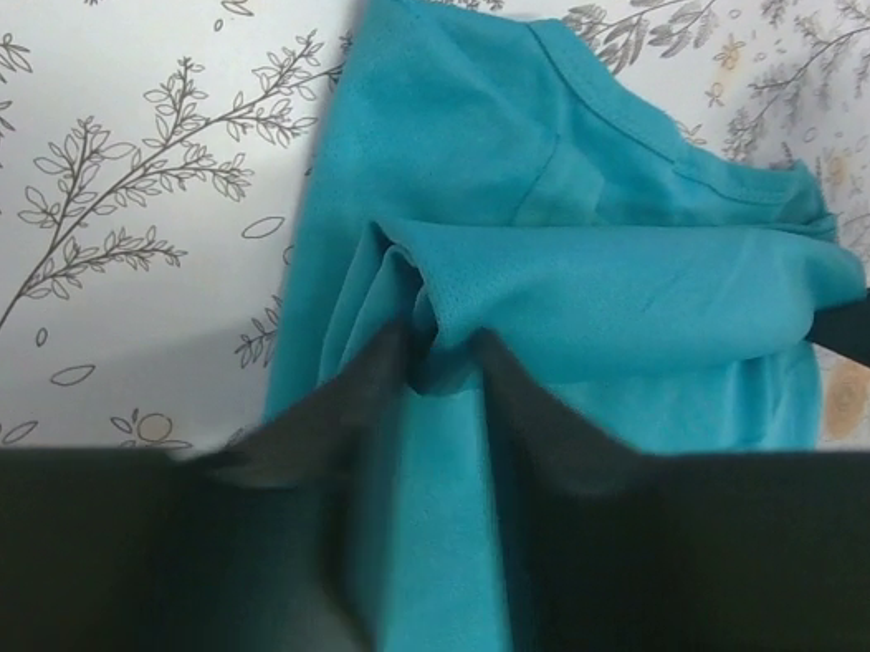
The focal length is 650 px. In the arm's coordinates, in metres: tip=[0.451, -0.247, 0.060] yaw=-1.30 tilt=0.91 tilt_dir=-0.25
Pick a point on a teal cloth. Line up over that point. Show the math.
Teal cloth: at (495, 187)
Spot straight below the gripper: (435, 338)
Gap right in the image ≈ 0.040 m
Gap up in the image ≈ 0.035 m
Image right, in the arm's axes = (cos(yaw), sin(yaw)) = (cos(-1.30), sin(-1.30)) = (0.267, -0.964)
Image up, in the arm's axes = (-sin(yaw), cos(yaw)) = (0.964, 0.267)
Move = gap right · image right + gap up · image up = 0.040 · (0.267, -0.964) + 0.035 · (0.964, 0.267) = (0.044, -0.029) m
New position = tip + move = (0.451, -0.247) + (0.044, -0.029) = (0.495, -0.276) m
Distance to move = √(0.044² + (-0.029)²) = 0.053 m
Lined up to begin with (within 0.02 m)? 0.053 ≥ 0.02, so no
